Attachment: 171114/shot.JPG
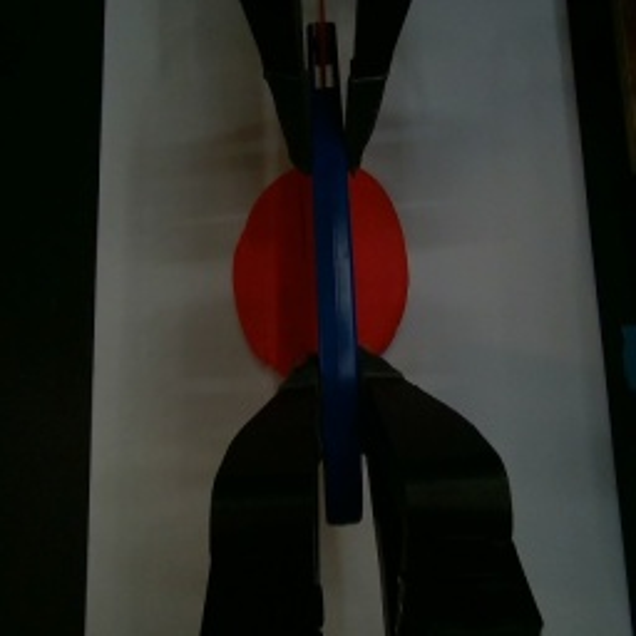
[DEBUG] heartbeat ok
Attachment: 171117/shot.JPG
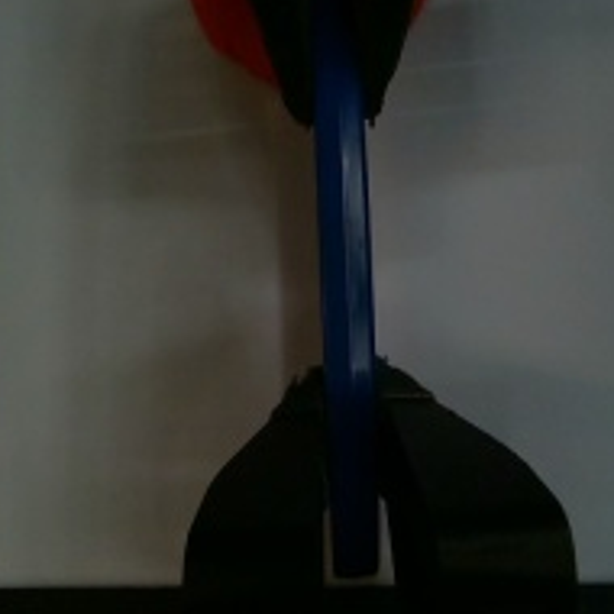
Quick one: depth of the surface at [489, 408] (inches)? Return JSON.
{"value_in": 6.3}
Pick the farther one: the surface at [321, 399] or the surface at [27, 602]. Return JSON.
{"value": "surface at [27, 602]"}
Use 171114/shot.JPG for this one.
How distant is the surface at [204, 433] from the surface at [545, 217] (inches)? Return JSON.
{"value_in": 7.9}
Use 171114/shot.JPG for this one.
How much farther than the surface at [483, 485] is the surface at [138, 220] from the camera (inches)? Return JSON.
{"value_in": 6.1}
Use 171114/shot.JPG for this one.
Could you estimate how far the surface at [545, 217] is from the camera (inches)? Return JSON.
{"value_in": 8.1}
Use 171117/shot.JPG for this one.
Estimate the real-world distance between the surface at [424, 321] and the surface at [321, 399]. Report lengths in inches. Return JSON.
{"value_in": 2.6}
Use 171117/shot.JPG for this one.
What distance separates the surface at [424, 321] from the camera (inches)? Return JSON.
{"value_in": 6.6}
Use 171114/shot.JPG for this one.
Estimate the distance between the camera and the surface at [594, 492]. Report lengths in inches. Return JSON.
{"value_in": 7.3}
